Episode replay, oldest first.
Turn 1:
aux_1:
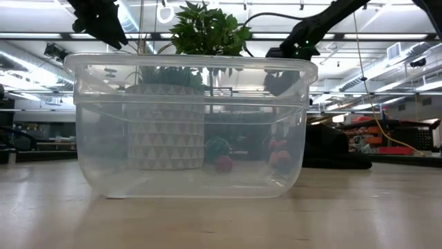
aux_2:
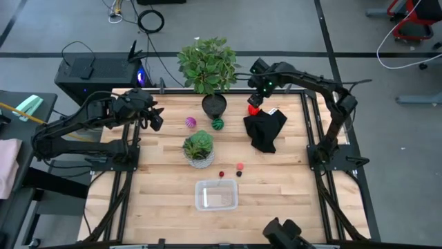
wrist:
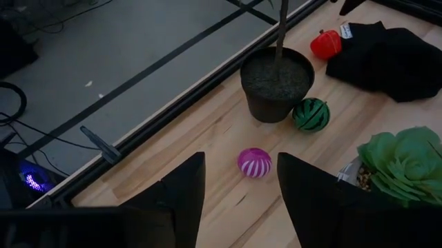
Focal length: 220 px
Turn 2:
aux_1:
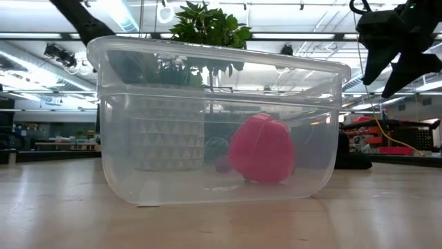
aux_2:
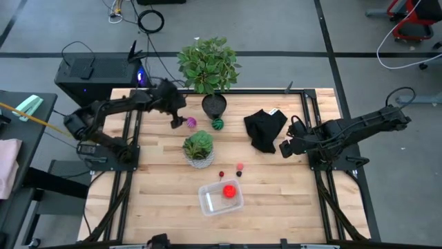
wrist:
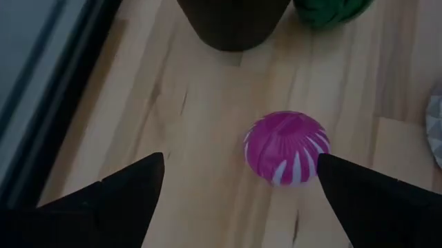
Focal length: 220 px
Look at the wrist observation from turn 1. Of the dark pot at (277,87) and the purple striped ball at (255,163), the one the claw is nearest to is the purple striped ball.
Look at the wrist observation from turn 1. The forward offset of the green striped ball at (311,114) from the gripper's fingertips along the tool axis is 10.3 inches.
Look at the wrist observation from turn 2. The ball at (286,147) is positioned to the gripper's right.
